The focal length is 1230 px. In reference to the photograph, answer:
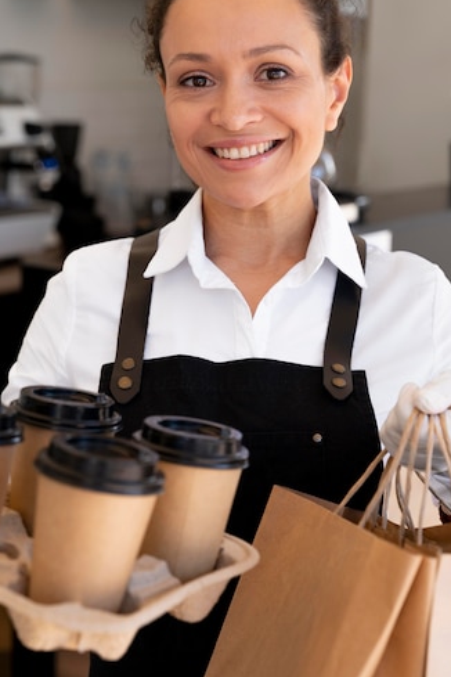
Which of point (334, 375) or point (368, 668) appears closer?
point (368, 668)

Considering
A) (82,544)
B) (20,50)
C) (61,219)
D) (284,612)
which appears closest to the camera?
(82,544)

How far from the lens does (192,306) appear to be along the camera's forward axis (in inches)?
56.5

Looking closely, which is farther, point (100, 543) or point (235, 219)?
point (235, 219)

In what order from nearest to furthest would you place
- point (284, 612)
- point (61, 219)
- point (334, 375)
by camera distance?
point (284, 612) < point (334, 375) < point (61, 219)

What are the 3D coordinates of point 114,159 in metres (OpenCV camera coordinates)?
(-0.53, -0.84, 5.80)

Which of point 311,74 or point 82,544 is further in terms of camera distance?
point 311,74

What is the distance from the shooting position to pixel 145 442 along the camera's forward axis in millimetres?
1025

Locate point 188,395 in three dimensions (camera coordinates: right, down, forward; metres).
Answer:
(-0.04, 0.06, 1.38)

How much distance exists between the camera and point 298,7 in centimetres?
138

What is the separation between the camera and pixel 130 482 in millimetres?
899

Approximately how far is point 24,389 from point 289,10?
0.54 m

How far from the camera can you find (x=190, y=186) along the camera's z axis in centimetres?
288

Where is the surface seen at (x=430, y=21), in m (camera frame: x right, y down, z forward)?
(1.03, -1.58, 6.14)

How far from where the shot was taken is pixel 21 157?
459 cm

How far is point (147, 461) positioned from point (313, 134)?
0.57 metres

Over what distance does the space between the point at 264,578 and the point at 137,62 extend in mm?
5226

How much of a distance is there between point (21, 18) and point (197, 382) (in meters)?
4.43

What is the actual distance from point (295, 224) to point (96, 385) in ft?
1.00

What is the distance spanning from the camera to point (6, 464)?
39.6 inches

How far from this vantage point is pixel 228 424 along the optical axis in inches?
54.1

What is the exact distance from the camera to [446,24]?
609 centimetres

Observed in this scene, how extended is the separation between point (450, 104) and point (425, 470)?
5261 mm
